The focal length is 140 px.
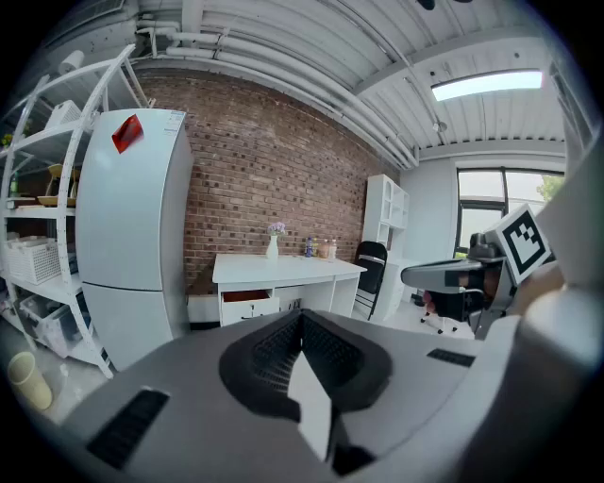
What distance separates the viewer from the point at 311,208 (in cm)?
156.1

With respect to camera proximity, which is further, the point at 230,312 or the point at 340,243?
the point at 340,243

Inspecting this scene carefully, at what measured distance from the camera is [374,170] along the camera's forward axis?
2.080 meters

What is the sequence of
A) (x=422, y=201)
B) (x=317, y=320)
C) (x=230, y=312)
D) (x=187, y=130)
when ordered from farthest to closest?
(x=422, y=201)
(x=187, y=130)
(x=230, y=312)
(x=317, y=320)

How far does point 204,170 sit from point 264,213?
2.148ft

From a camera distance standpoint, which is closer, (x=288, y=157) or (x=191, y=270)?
(x=191, y=270)

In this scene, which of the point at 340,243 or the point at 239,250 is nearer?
the point at 239,250

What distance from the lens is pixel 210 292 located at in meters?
1.134

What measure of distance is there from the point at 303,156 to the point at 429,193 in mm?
2474

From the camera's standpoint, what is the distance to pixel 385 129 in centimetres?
151.1

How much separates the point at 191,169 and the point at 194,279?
3.003 feet

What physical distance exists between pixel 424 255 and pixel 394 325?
1476 mm

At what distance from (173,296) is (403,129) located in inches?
138.43

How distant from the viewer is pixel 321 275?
958 mm

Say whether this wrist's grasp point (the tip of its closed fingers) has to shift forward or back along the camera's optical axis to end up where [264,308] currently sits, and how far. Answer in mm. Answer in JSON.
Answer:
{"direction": "forward", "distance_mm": 595}

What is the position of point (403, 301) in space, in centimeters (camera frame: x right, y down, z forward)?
(183.0, 110.6, 215.3)

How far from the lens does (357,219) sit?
1.971 metres

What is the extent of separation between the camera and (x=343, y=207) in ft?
5.894

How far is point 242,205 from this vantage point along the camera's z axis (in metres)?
1.192

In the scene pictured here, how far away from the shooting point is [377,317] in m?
1.612

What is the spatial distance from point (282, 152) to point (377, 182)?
135.4cm

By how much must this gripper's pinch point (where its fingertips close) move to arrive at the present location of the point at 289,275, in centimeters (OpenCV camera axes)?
(-8.8, 16.7, 75.7)

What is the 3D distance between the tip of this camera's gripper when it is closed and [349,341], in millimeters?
50

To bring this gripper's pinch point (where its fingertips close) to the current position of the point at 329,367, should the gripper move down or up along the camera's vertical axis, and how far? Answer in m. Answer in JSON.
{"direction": "down", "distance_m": 0.027}

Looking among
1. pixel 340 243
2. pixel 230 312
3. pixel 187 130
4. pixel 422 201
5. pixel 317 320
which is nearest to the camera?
pixel 317 320

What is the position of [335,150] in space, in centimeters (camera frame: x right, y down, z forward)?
(42.6, -115.3, 162.8)

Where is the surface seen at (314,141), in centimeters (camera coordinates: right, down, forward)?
(14.6, -114.6, 146.6)
